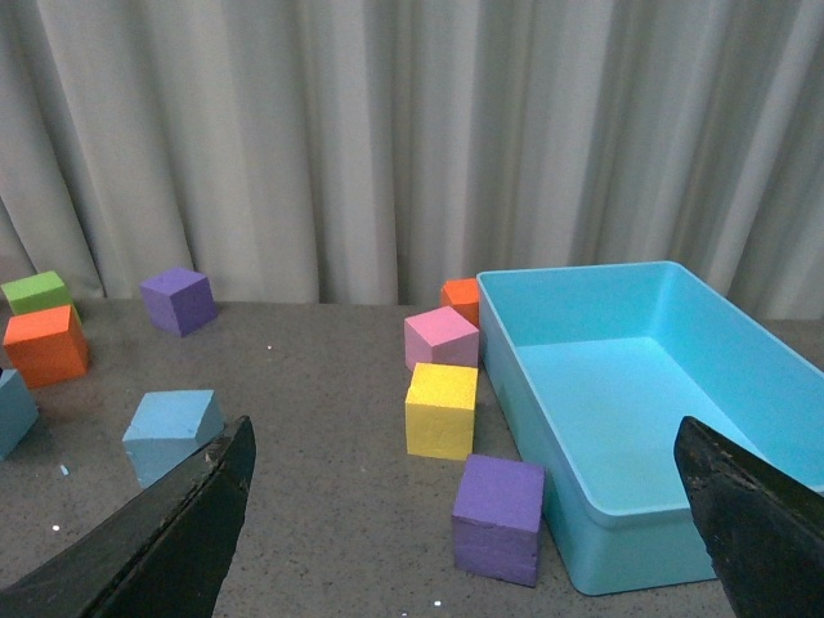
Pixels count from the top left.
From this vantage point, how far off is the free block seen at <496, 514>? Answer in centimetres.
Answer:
34.1
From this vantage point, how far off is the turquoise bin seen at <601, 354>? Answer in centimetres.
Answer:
61.0
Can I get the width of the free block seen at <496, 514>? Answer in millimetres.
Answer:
57
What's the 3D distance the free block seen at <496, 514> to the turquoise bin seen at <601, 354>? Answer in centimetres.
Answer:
32.9
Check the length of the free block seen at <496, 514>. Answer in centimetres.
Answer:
8.2
